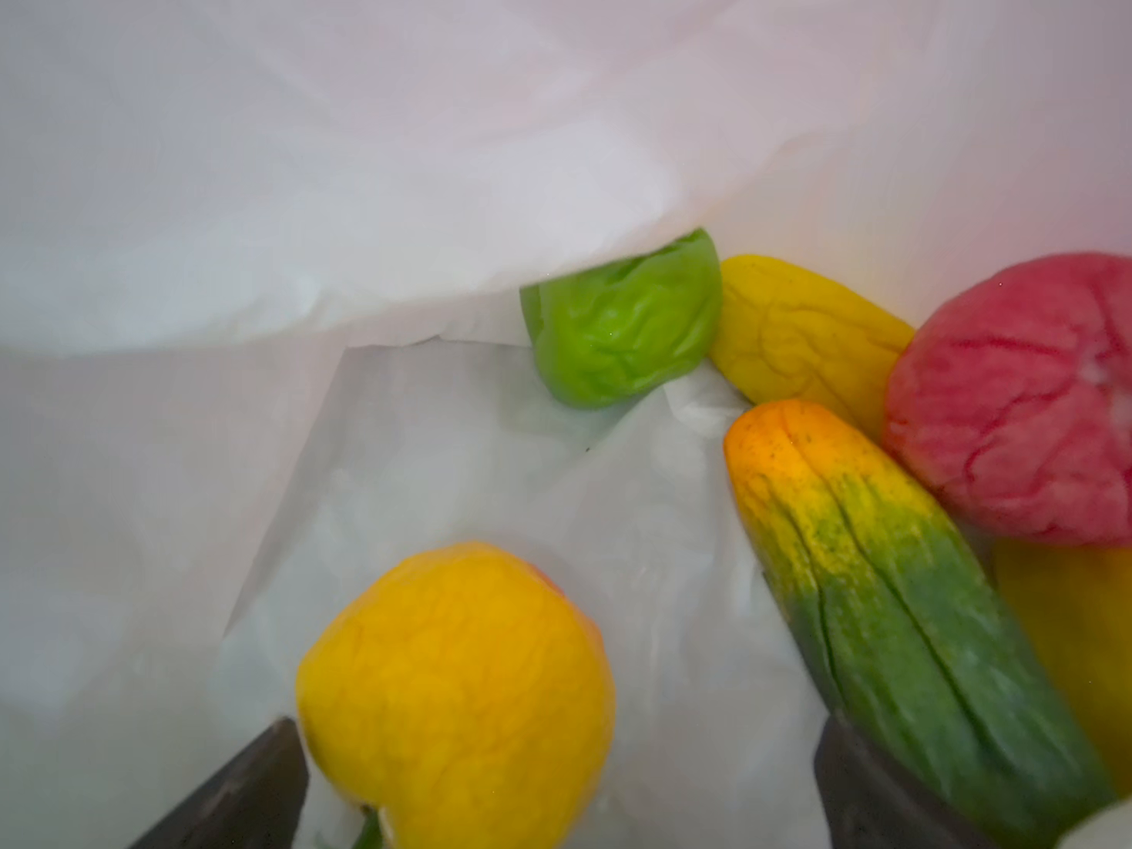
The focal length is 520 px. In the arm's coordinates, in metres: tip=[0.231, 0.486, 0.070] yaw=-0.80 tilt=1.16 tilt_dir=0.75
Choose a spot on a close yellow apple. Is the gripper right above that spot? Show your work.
Close yellow apple: pixel (451, 720)
Where the gripper would land: (549, 752)
Offset right in the image ≈ -0.018 m
Offset up in the image ≈ 0.003 m
Image right, in the arm's axes = (cos(yaw), sin(yaw)) = (cos(-0.80), sin(-0.80)) = (0.697, -0.717)
Image up, in the arm's axes = (-sin(yaw), cos(yaw)) = (0.717, 0.697)
Move = offset right × image right + offset up × image up = -0.018 × (0.697, -0.717) + 0.003 × (0.717, 0.697) = (-0.010, 0.015) m
Goal = tip + move = (0.231, 0.486) + (-0.010, 0.015) = (0.221, 0.501) m
Distance to move = √((-0.010)² + 0.015²) = 0.018 m
Lined up (within 0.02 m)? 0.018 < 0.02, so yes
